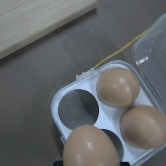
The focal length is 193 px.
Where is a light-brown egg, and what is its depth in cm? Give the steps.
Location: (90, 147)
Opposite edges: (64, 145), (113, 145)
Size in the image = 113 - 64 = 49 px
Physical size ≈ 3.7 cm
Distance = focal length × physical size / size in the image = 193 × 3.7 / 49 = 14.6 cm
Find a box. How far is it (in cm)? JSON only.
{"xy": [56, 107], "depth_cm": 19.5}
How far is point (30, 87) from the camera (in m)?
0.228
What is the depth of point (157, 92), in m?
0.204
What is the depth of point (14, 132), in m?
0.214
